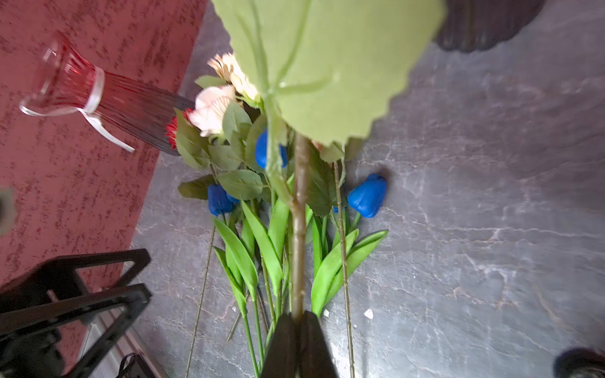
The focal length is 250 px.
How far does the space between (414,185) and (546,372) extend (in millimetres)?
161

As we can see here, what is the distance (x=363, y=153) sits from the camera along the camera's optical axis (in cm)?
29.5

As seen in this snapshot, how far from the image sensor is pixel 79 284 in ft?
0.742

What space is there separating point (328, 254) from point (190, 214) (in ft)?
0.951

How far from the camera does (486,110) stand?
24.0cm

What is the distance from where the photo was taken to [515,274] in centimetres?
20.9

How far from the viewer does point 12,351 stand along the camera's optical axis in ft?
0.425

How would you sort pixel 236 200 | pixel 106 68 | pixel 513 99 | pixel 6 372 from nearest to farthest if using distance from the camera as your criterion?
pixel 6 372 < pixel 513 99 < pixel 236 200 < pixel 106 68

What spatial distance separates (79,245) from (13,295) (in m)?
0.438

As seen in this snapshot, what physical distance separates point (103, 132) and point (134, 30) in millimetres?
265

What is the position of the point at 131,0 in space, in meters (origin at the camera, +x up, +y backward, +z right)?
(0.357, -0.494, -0.349)

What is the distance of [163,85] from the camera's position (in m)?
0.578

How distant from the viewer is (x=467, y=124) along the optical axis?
24.6 centimetres

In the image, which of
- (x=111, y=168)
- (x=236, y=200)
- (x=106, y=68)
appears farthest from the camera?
(x=111, y=168)

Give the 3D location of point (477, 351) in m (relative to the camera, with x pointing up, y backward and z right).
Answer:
(-0.125, -0.213, 0.144)

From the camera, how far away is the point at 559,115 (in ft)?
0.699

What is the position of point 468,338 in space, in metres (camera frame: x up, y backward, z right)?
(-0.118, -0.217, 0.140)

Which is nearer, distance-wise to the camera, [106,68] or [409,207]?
[409,207]

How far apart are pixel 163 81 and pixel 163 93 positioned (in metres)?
0.204

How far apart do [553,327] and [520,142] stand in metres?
0.137

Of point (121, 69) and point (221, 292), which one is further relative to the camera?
point (121, 69)

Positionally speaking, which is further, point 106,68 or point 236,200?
point 106,68

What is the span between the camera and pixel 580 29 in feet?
0.708
